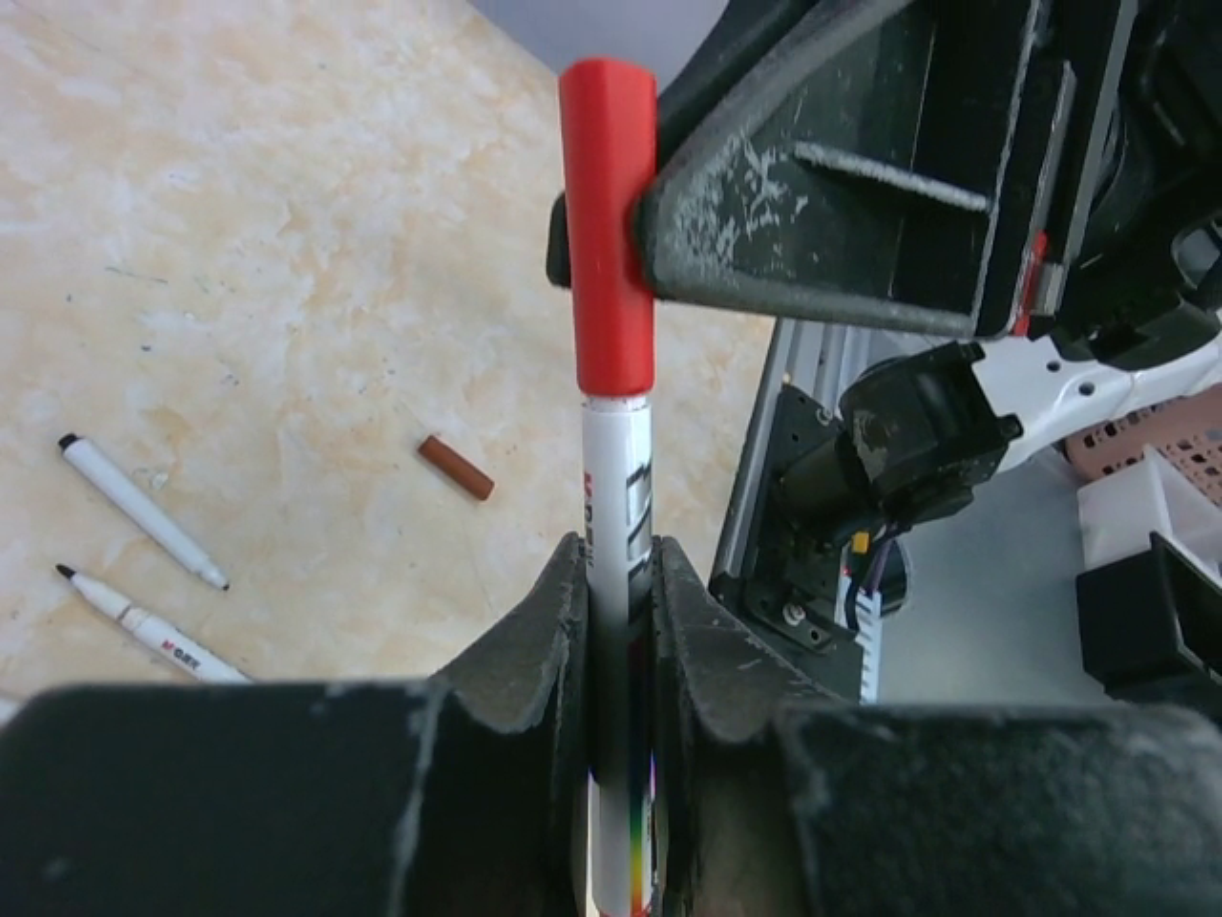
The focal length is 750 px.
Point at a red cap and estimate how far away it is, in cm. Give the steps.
Location: (608, 230)
Opposite edges: (608, 58), (608, 396)
Apparent size = 396 - 58 = 338 px
True size ≈ 4.1 cm
Depth = focal length × true size / apparent size = 750 × 4.1 / 338 = 9.1 cm
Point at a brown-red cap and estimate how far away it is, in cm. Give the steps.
Location: (459, 465)
Opposite edges: (424, 442), (490, 494)
Apparent size = √((490 - 424)² + (494 - 442)²) = 84 px
True size ≈ 4.2 cm
Depth = focal length × true size / apparent size = 750 × 4.2 / 84 = 37.5 cm
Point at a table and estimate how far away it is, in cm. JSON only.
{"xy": [249, 230], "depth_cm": 37.9}
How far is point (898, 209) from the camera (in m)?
0.132
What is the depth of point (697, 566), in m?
0.445
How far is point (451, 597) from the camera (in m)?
0.352
